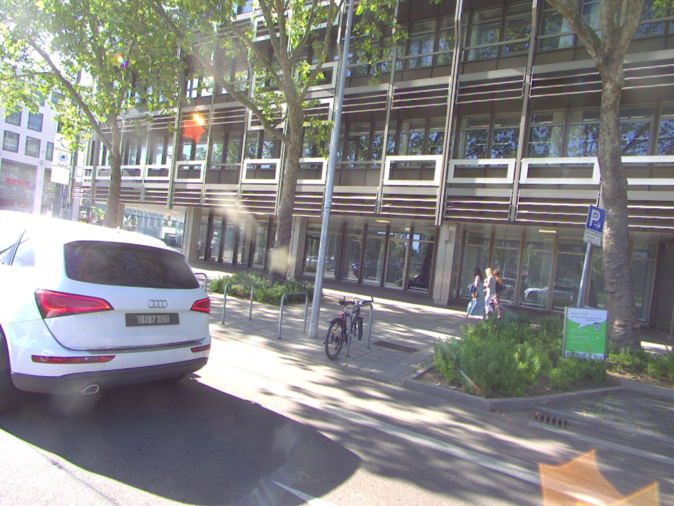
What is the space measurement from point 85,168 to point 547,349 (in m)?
28.9

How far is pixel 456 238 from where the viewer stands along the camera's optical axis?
1672 centimetres

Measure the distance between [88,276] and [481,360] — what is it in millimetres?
5438

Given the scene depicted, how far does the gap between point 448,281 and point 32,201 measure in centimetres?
6740

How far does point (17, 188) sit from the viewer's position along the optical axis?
5972 centimetres

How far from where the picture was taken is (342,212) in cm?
1747

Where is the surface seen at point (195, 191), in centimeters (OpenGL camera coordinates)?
(-799, 334, -2349)

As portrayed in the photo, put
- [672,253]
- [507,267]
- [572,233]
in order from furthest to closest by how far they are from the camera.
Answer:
[507,267]
[572,233]
[672,253]

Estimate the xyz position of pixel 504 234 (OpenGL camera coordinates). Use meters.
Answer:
(7.32, 0.78, -18.40)

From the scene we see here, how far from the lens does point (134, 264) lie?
3.98 meters

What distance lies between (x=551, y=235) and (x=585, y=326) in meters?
11.2

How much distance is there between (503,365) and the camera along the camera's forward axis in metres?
6.75

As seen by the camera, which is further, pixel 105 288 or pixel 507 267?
pixel 507 267

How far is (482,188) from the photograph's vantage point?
1589cm

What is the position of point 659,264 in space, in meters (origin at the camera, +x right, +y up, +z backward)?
(11.88, -0.42, -15.60)

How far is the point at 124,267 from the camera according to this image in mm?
4146

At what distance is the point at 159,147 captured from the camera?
1002 inches

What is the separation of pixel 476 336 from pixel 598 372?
208cm

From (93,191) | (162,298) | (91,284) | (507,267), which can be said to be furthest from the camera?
(93,191)

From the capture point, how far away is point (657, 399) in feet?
22.5

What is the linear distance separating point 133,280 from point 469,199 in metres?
14.3

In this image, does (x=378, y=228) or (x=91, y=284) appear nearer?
(x=91, y=284)
